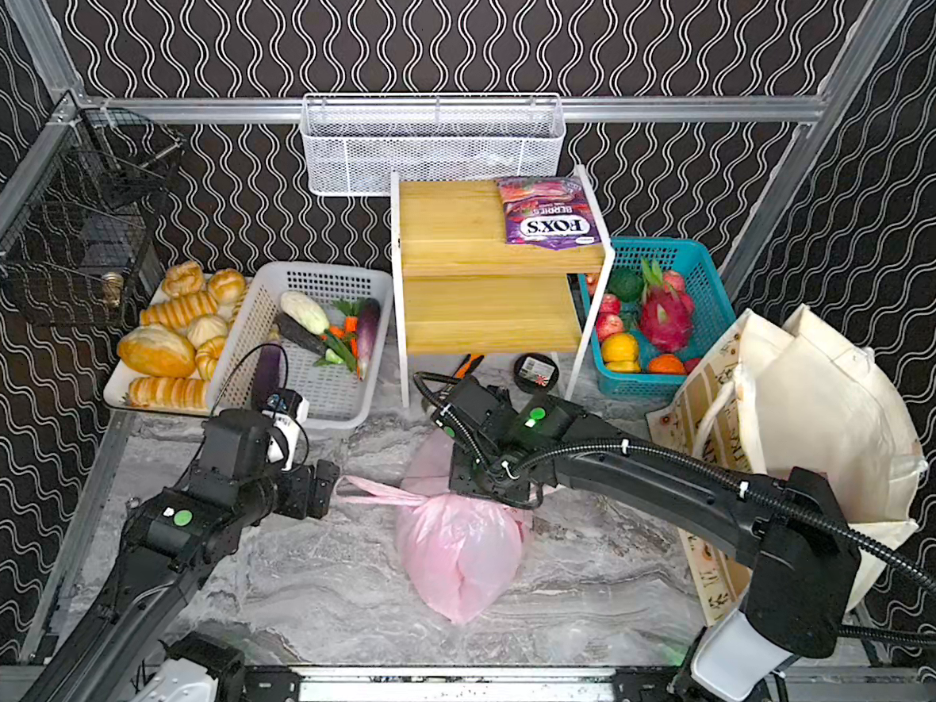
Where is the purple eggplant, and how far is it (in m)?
(368, 324), 1.077 m
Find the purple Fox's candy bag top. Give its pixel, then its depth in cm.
(554, 214), 81.7 cm
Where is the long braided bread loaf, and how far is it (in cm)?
(166, 393), 103.2 cm
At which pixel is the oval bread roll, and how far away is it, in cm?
(149, 350), 105.6 cm
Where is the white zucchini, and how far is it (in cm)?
(303, 309), 109.3 cm
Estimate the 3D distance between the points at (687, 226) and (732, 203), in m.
0.085
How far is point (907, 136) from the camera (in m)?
0.800
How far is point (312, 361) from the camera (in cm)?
109.4
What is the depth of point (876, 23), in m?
0.833
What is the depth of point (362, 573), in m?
0.868
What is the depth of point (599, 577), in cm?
86.3
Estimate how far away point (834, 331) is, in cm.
78.1
